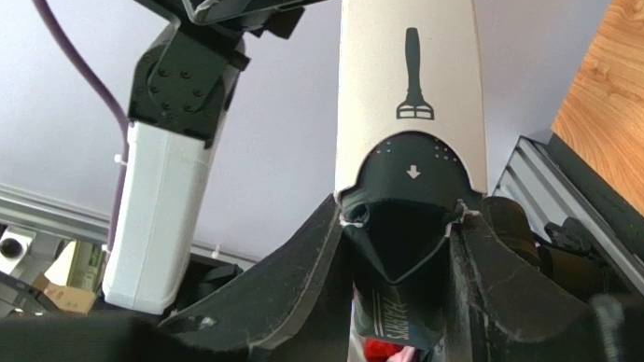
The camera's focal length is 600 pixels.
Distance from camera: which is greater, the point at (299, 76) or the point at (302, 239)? The point at (299, 76)
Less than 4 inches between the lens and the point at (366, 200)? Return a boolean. False
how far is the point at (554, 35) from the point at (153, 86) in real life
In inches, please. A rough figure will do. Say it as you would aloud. Twenty-one inches
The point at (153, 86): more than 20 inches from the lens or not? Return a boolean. False
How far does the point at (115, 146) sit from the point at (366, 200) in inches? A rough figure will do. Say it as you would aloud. Twenty-nine inches
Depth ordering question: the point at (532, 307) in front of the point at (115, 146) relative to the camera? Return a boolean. True
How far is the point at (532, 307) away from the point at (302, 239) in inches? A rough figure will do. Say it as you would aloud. Two inches
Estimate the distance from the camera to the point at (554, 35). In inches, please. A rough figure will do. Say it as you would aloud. Twenty-eight inches
